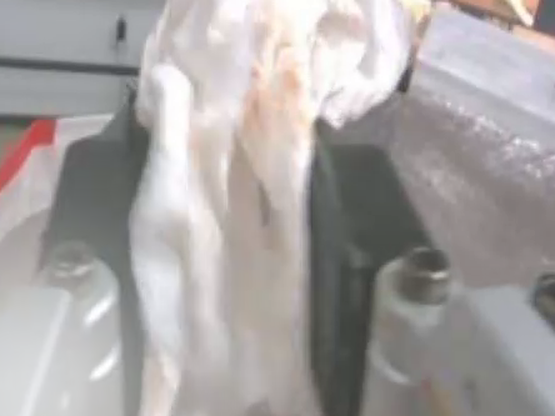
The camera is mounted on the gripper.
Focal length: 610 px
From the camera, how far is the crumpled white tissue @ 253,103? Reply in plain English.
Its depth is about 11.2 cm.

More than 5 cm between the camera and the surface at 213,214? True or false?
true

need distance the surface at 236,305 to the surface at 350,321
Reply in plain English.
Around 2.5 cm.

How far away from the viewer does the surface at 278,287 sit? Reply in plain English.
11.3 cm.

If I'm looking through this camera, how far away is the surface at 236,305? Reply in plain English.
About 11.5 cm.

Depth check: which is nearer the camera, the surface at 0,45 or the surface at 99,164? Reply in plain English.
That would be the surface at 99,164.

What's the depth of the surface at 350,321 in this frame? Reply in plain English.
Approximately 9.8 cm.

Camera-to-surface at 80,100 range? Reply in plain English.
Estimated at 293.0 cm.

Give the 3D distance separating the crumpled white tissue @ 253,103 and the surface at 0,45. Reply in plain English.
Looks like 294.7 cm.

